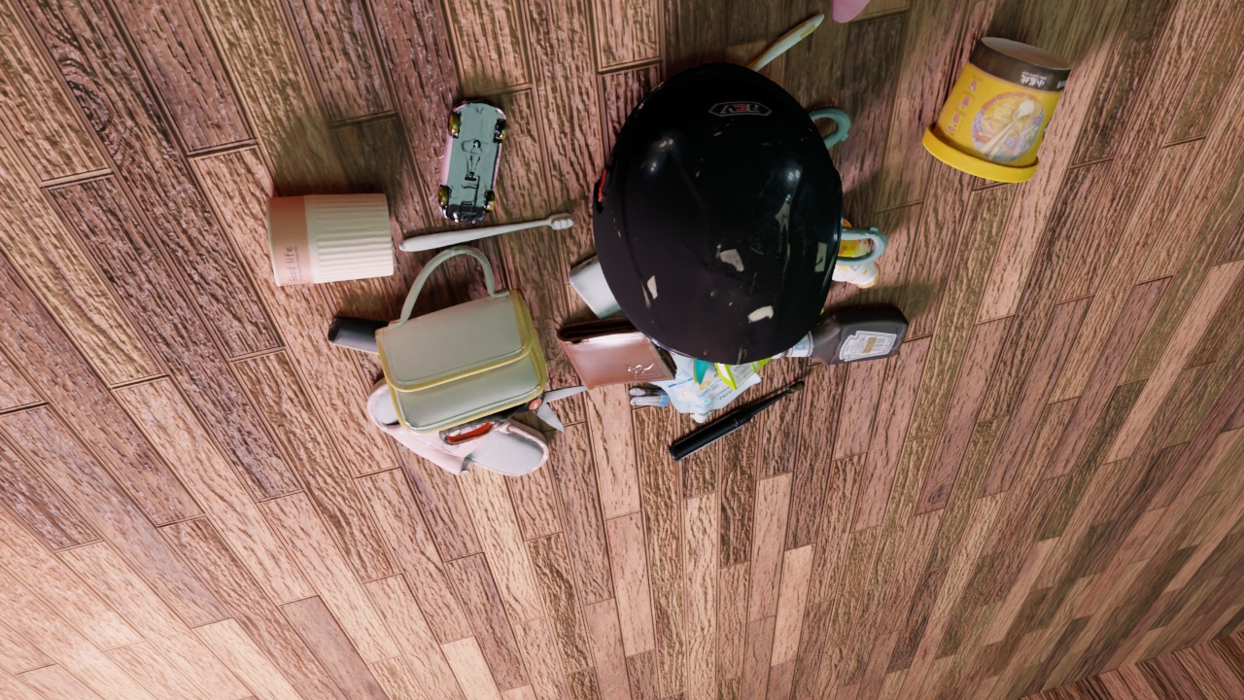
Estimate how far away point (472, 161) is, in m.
0.83
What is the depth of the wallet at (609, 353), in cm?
105.4
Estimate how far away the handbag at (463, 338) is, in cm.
93.0
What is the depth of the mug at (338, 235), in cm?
85.2
